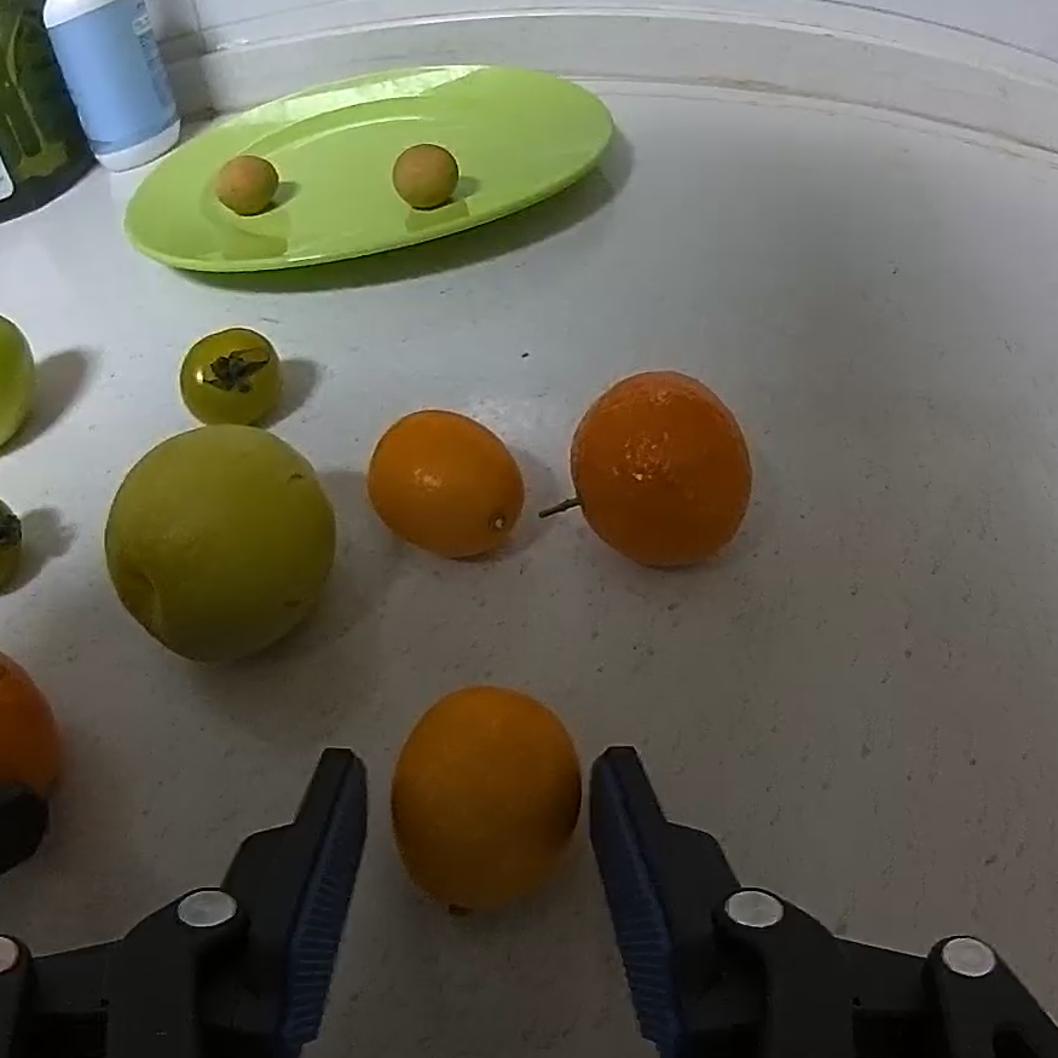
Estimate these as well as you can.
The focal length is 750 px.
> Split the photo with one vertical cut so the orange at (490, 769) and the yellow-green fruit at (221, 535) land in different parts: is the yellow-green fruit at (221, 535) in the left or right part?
Left
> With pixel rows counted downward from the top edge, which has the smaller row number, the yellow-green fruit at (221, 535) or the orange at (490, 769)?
The yellow-green fruit
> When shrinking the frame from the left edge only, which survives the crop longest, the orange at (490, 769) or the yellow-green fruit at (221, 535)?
The orange
